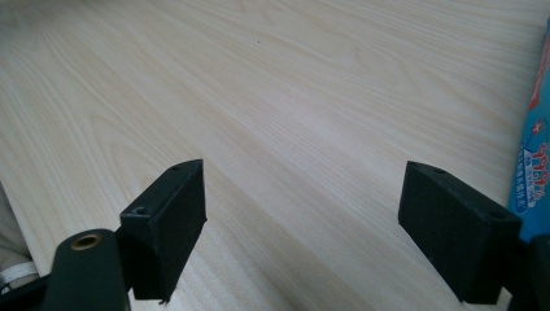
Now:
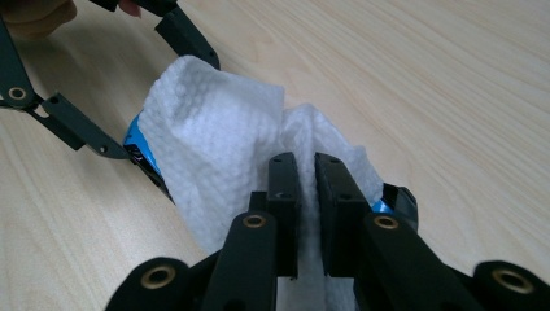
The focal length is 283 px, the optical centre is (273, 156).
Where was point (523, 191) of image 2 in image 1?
[440, 48]
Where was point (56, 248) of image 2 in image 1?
[123, 123]
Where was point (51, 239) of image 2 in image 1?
[119, 120]
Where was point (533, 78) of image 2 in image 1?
out of view
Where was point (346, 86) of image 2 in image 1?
[309, 13]
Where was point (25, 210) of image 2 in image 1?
[100, 109]
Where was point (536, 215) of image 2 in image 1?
[449, 60]
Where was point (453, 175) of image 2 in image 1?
[389, 48]
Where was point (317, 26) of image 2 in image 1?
out of view
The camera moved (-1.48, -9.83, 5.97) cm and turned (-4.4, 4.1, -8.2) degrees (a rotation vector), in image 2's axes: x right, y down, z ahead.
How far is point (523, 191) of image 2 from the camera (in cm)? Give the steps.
Match in image 1: (440, 48)
Lens distortion: small
With the camera's turn undone = (440, 48) rotated by (4.4, -4.1, 8.2) degrees = (433, 51)
Parallax in y = 51 - 191 = -140 px
Pixels from centre = 51 - 156 = -105 px
Depth = (focal length × move down - pixels from centre × move ahead) / parallax = (283 × (-9.83) - (-105) × 5.97) / (-140) = (-2781.89 - (-626.85)) / (-140) = -2155.04 / (-140) = 15.4 cm
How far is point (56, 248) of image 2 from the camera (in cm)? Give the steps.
Match in image 1: (123, 123)
Lens distortion: small
With the camera's turn undone = (123, 123) rotated by (4.4, -4.1, 8.2) degrees = (102, 75)
Parallax in y = 75 - 248 = -173 px
Pixels from centre = 75 - 156 = -81 px
Depth = (focal length × move down - pixels from centre × move ahead) / parallax = (283 × (-9.83) - (-81) × 5.97) / (-173) = (-2781.89 - (-483.57)) / (-173) = -2298.32 / (-173) = 13.3 cm
